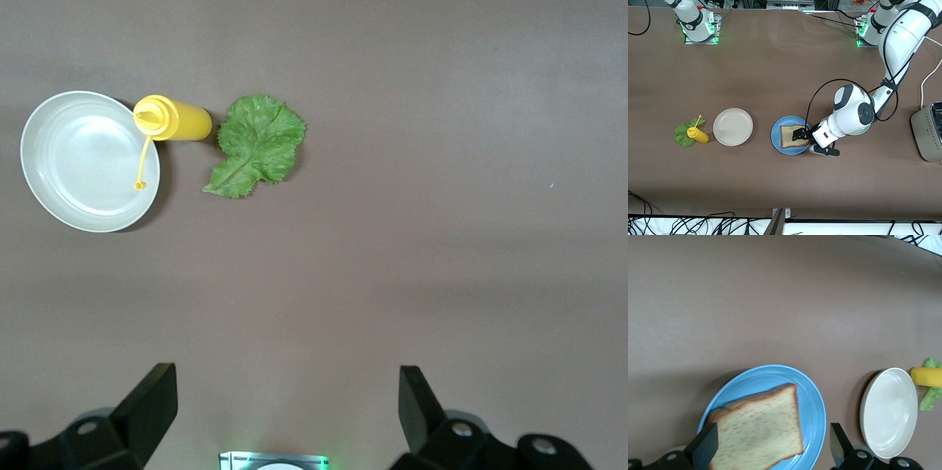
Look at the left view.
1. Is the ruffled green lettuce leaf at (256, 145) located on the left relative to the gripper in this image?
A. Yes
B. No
A
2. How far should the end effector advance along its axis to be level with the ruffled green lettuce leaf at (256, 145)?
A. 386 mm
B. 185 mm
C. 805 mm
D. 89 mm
A
